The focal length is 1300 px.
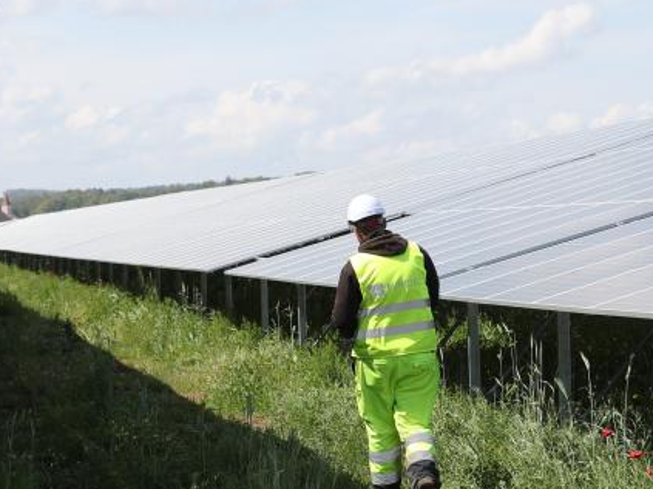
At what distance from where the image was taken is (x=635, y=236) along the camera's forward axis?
9.36m

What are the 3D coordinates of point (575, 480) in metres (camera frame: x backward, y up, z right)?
(-6.85, -1.25, 1.31)

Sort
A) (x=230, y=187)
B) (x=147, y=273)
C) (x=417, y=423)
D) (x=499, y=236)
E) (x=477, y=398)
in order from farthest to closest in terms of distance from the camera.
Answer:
1. (x=230, y=187)
2. (x=147, y=273)
3. (x=499, y=236)
4. (x=477, y=398)
5. (x=417, y=423)

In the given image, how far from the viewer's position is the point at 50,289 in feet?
89.4

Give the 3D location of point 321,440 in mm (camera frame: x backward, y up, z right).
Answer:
(-9026, -1359, -30)

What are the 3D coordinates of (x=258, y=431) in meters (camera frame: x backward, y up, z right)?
(-9.55, -1.37, -0.50)

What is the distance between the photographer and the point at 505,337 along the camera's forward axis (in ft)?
42.4

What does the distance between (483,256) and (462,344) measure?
3.18m

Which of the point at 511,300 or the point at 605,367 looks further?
the point at 605,367

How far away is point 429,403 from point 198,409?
3876 mm

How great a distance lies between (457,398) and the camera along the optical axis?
9.64m

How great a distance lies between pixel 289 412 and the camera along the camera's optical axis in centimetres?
1009

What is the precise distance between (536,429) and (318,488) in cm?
136

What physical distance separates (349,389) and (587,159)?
24.1ft

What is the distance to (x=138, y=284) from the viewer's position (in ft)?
78.2

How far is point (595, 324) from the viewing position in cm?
1269

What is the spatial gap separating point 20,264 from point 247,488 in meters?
36.7

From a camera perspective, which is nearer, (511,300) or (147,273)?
(511,300)

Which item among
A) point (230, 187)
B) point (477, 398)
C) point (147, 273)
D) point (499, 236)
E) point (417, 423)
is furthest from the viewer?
point (230, 187)

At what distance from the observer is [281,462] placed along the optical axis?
25.6 feet

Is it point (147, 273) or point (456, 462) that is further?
point (147, 273)

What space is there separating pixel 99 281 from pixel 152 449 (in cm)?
1812

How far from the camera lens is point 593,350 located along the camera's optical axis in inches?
464
